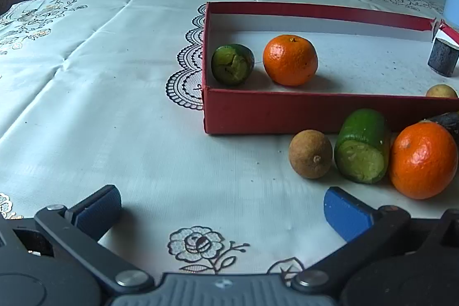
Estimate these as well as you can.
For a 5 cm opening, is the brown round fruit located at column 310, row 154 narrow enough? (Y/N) Y
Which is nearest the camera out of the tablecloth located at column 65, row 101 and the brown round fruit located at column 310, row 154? Should be the brown round fruit.
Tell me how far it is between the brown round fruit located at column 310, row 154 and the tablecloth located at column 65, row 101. About 188 mm, straight-line.
